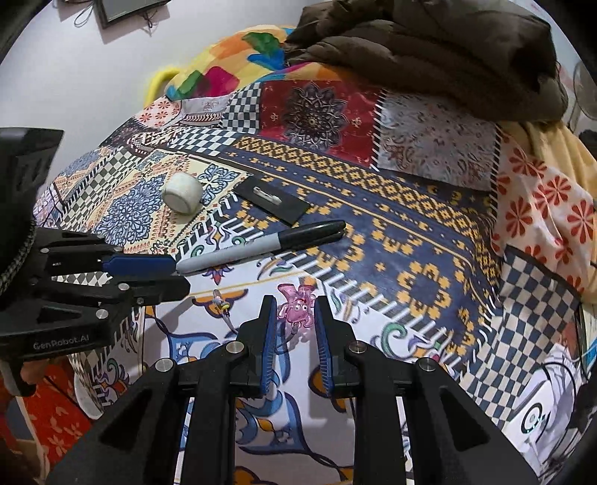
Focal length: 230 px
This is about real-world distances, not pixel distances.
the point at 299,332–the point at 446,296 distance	104 millimeters.
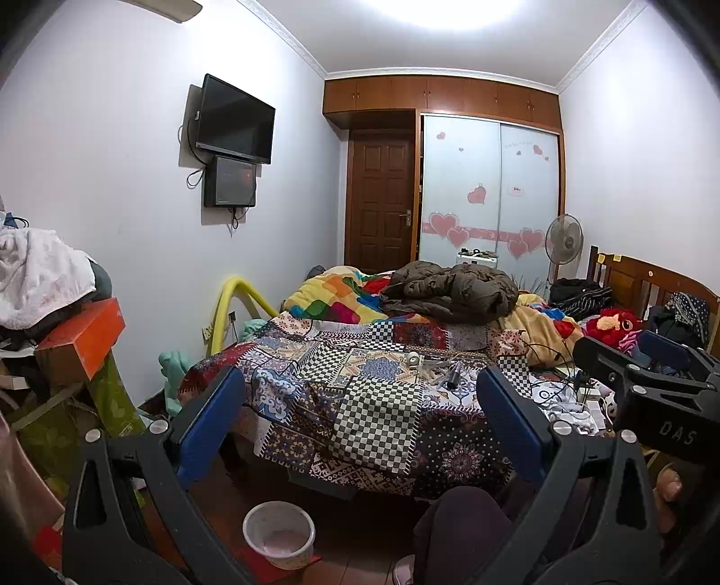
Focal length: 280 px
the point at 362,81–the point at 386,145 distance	882 millimeters.
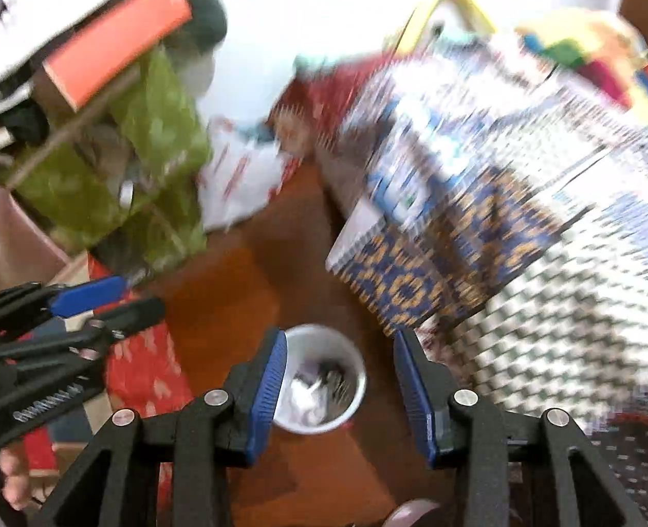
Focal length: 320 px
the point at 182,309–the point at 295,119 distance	604 millimeters.
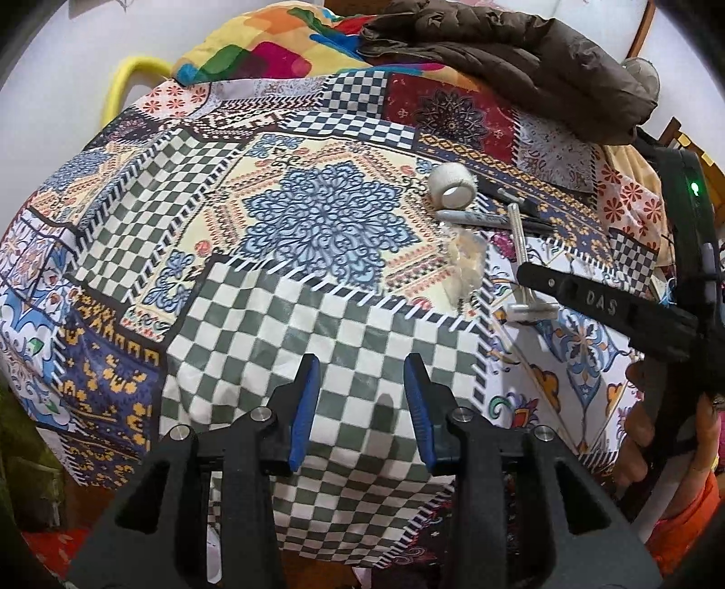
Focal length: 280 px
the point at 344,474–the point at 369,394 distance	53 millimeters.
